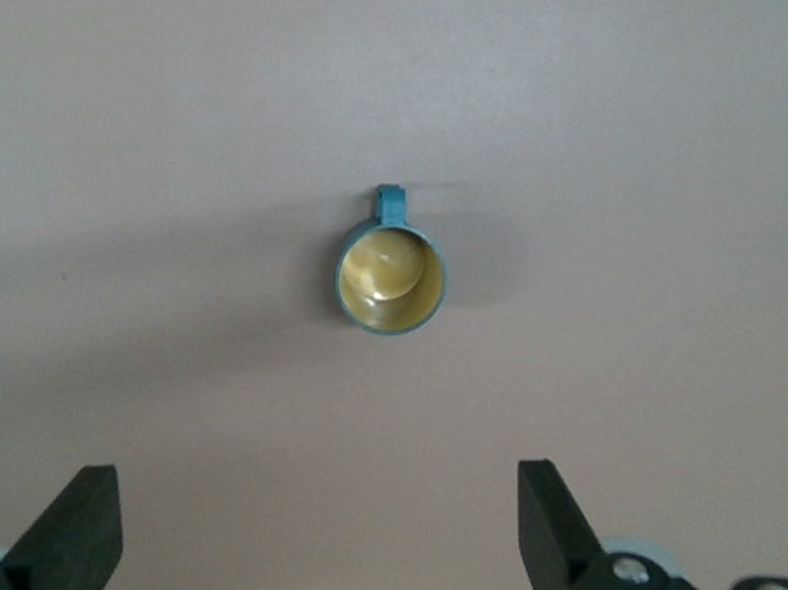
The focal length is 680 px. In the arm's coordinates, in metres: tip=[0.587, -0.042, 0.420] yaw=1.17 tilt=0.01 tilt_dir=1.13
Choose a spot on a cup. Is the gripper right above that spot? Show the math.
Cup: pixel (388, 267)
Where the gripper would land: (347, 243)
Error right in the picture ~ 0.034 m
Error up in the picture ~ -0.025 m
Picture right, in the arm's axes = (cos(yaw), sin(yaw)) = (cos(1.17), sin(1.17)) = (0.390, 0.921)
Picture up, in the arm's axes = (-sin(yaw), cos(yaw)) = (-0.921, 0.390)
Move = error right * picture right + error up * picture up = 0.034 * (0.390, 0.921) + (-0.025) * (-0.921, 0.390) = (0.036, 0.022) m
Target = tip + move = (0.587, -0.042) + (0.036, 0.022) = (0.623, -0.020) m
Distance to move = sqrt(0.036**2 + 0.022**2) = 0.042 m
Lined up (within 0.02 m)? 0.042 >= 0.02, so no
